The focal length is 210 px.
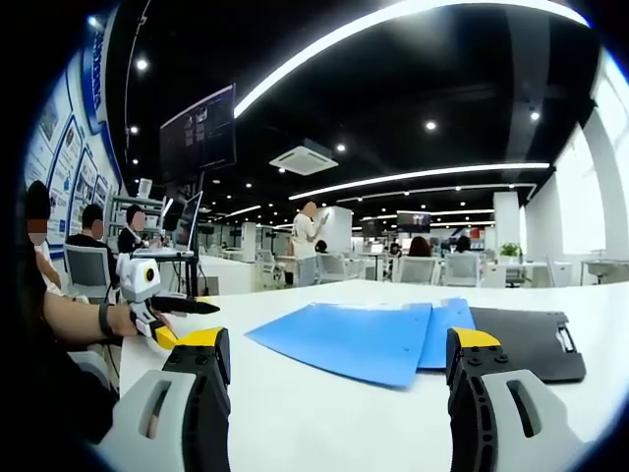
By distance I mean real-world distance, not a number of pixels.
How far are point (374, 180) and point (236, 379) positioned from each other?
15.241 feet

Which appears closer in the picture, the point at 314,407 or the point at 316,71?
the point at 314,407

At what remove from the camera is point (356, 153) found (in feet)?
12.146

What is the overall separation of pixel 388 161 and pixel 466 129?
174.8cm

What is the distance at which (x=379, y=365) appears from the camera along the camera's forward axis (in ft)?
0.802

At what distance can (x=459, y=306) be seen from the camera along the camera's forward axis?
0.369 m

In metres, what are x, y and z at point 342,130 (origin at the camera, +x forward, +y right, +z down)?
(2.978, 0.115, -1.714)

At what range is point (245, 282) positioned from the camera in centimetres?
205.3

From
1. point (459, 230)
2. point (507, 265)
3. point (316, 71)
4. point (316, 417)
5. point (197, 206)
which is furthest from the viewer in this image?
point (459, 230)

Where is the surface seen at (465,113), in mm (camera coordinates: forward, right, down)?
(2160, 1874, -1804)

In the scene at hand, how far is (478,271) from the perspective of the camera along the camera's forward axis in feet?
6.934

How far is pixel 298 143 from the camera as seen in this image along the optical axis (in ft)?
10.344

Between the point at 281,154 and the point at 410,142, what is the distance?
2243 millimetres

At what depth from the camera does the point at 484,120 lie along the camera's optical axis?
217.2cm

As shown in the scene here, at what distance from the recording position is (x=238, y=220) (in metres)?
4.856

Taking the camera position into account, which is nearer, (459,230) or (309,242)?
(309,242)

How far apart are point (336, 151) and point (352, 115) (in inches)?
41.67

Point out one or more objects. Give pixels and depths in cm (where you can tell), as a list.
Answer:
- black clipboard folder (527,338)
- person (310,241): 262.9 cm
